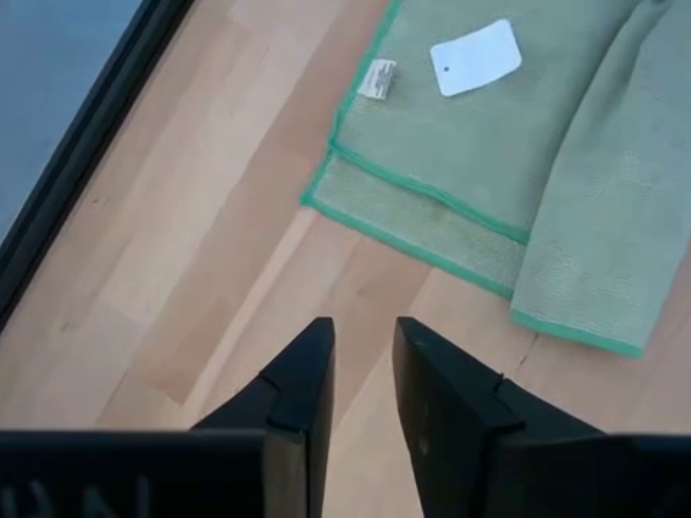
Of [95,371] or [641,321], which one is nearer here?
[641,321]

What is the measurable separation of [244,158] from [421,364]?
0.263 m

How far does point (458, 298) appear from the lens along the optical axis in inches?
11.60

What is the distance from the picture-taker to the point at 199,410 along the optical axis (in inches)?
12.04

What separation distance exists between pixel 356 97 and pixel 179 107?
125 millimetres

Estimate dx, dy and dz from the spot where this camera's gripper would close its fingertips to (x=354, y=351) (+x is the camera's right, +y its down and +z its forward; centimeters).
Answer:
(0.1, 3.9, 18.9)

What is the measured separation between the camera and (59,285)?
1.061 feet

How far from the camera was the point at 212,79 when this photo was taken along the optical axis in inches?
12.73

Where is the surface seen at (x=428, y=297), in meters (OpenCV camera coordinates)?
(0.051, 0.024, 0.297)

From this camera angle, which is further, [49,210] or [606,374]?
[49,210]

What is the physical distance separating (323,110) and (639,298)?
0.228m

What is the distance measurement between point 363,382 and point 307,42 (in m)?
0.231

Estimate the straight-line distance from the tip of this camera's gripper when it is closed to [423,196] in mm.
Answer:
206

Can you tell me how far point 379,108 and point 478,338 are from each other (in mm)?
161

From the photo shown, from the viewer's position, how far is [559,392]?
0.934 feet

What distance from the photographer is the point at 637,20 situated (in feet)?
0.972

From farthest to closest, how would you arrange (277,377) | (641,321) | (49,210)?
1. (49,210)
2. (641,321)
3. (277,377)

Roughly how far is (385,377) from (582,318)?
124mm

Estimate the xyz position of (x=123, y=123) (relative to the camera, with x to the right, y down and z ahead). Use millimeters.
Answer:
(-161, -98, 328)

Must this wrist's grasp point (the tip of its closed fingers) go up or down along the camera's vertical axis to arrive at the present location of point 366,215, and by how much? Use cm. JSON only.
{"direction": "up", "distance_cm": 4.9}

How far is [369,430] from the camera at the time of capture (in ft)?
0.965

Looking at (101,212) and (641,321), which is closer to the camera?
(641,321)

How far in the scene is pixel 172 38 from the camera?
0.329 metres

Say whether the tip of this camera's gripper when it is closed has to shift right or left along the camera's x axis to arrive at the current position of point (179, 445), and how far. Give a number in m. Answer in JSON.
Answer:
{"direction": "left", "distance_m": 0.017}

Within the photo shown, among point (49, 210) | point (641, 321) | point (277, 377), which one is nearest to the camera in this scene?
point (277, 377)

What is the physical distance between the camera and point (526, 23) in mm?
304

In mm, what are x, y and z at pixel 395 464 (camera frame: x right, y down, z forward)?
(31, 128, 291)
